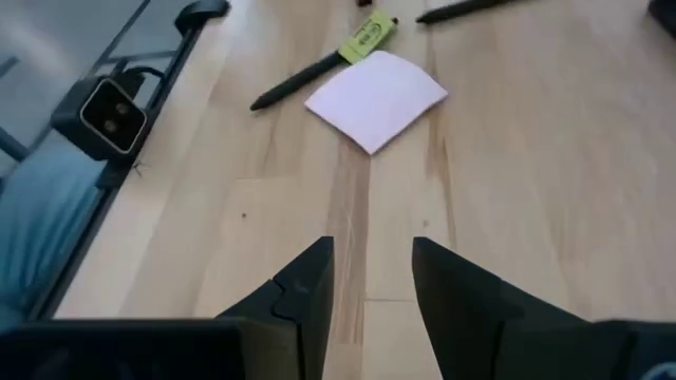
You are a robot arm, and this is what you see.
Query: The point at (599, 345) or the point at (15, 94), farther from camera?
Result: The point at (15, 94).
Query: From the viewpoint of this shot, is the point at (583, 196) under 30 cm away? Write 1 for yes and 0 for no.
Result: 1
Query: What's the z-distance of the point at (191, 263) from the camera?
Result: 20.3 cm.
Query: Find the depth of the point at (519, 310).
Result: 6.0 cm.
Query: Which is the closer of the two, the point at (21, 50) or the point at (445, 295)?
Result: The point at (445, 295).
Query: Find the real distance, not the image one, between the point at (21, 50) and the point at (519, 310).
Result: 344.4 cm.
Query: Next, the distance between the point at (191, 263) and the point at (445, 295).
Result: 16.8 cm.
